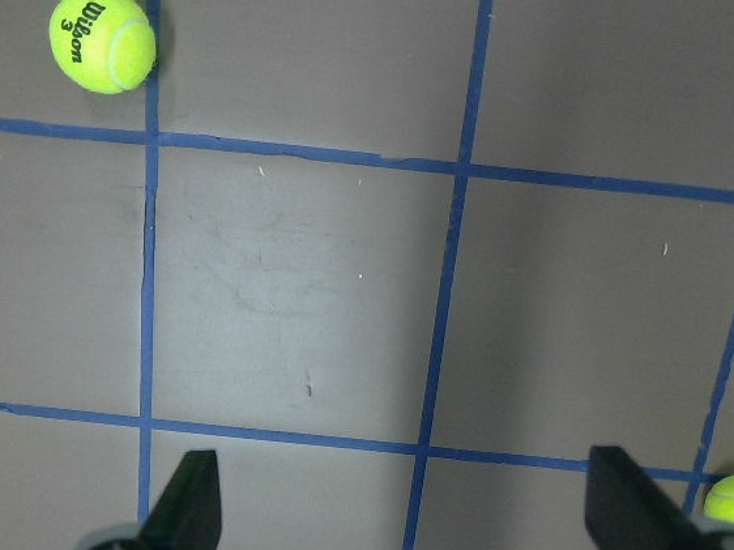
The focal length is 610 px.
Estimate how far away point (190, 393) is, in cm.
51.0
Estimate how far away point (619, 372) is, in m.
0.502
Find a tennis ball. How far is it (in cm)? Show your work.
Pixel: (102, 39)
Edges: (51, 47), (154, 47)
Apparent size = 154 − 51 = 103 px
Real size ≈ 6.4 cm
Distance = focal length × real size ÷ apparent size = 610 × 6.4 ÷ 103 = 37.9 cm
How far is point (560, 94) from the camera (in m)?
0.449
